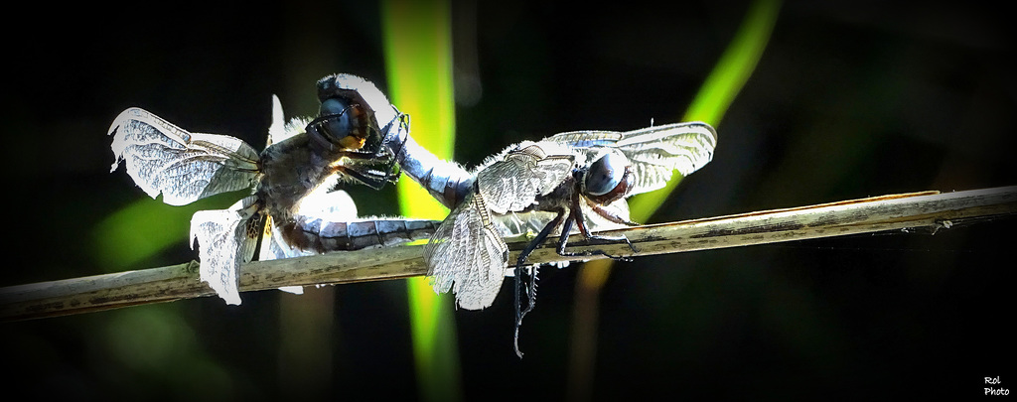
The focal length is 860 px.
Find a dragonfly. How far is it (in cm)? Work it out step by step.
Location: (277, 178)
Endpoints: (112, 169), (398, 172)
Apparent size = √((398 - 112)² + (172 - 169)²) = 286 px
True size ≈ 4.0 cm
Depth = focal length × true size / apparent size = 860 × 4.0 / 286 = 12.0 cm
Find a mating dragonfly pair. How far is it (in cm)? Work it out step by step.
Location: (378, 160)
Endpoints: (114, 168), (704, 164)
Apparent size = √((704 - 114)² + (168 - 164)²) = 590 px
True size ≈ 8.1 cm
Depth = focal length × true size / apparent size = 860 × 8.1 / 590 = 11.8 cm
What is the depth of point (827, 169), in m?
0.128
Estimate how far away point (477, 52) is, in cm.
13.2
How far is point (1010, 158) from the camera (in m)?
0.119
